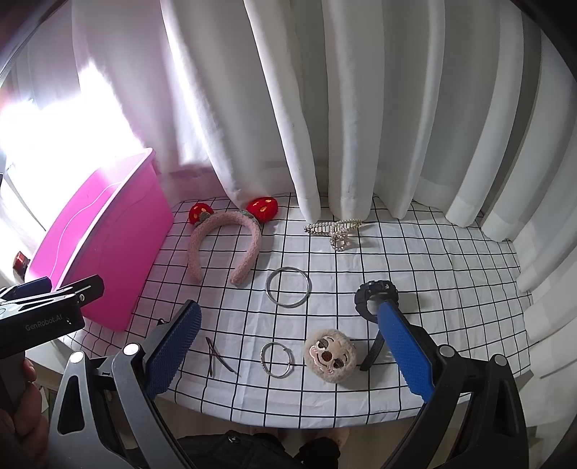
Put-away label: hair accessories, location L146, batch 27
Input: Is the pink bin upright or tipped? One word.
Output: Tipped
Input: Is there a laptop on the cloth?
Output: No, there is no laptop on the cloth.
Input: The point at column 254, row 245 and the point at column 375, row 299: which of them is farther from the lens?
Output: The point at column 254, row 245.
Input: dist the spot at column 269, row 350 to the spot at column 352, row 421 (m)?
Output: Roughly 0.163m.
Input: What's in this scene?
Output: Several small accessories are spread on a white cloth with a black grid, including a pink headband with red ends, two thin rings, a round item with a face and some dark pieces. A bright pink bin stands to the left, and pale curtains hang behind. Black and blue gripper parts show in the foreground.
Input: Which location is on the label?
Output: Location L146
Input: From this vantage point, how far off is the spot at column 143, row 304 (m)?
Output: Roughly 0.356m.
